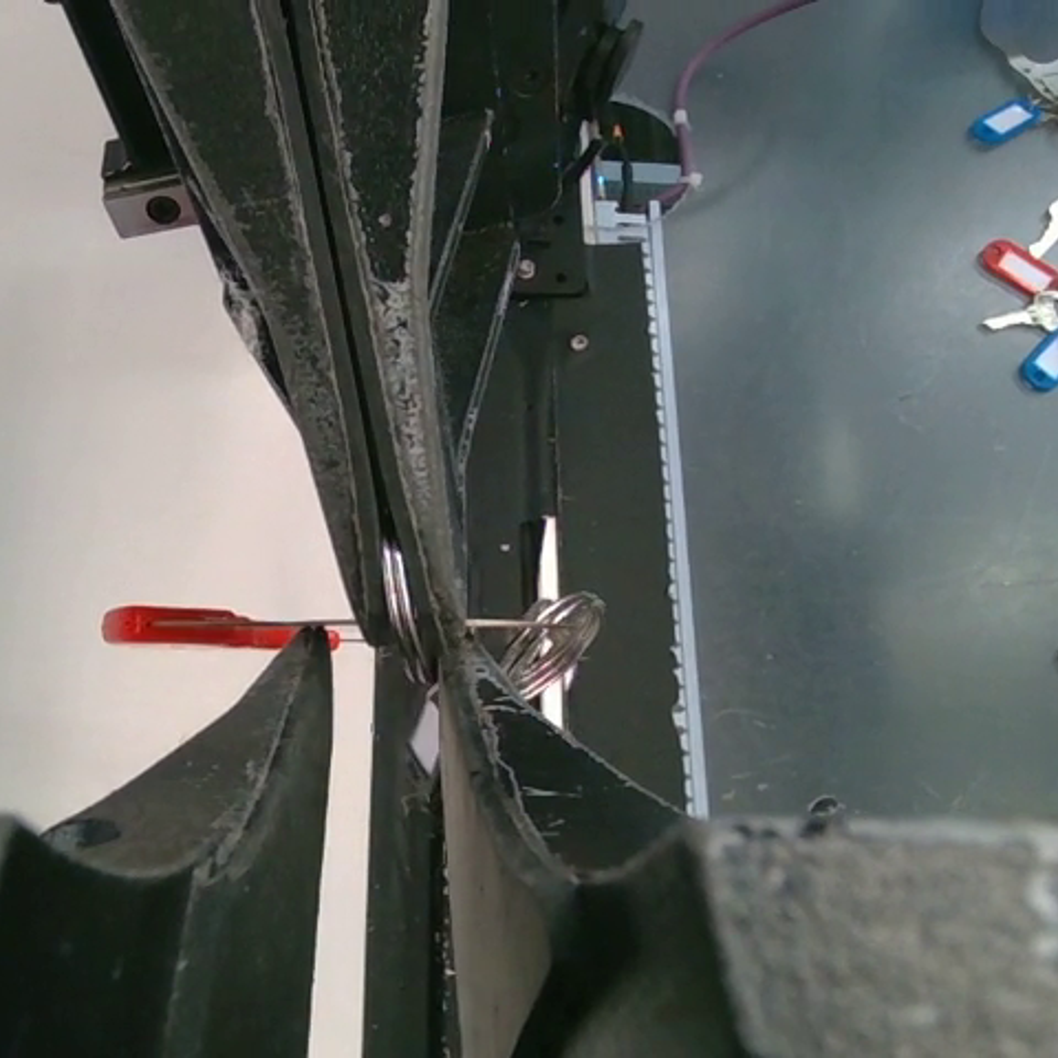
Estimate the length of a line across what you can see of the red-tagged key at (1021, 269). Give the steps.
Physical span ≈ 4.5 cm
Opposite edges: (985, 246), (1052, 289)
Span in pixels = √((1052 − 985)² + (289 − 246)²) = 80 px
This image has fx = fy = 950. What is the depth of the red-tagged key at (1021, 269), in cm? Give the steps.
Distance = focal length × physical span / span in pixels = 950 × 4.5 / 80 = 53.4 cm
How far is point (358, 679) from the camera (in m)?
0.484
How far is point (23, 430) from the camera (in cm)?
52.4
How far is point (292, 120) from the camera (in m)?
0.107
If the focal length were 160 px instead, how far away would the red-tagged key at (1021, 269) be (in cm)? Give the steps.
Distance = focal length × physical span / span in pixels = 160 × 4.5 / 80 = 9.0 cm
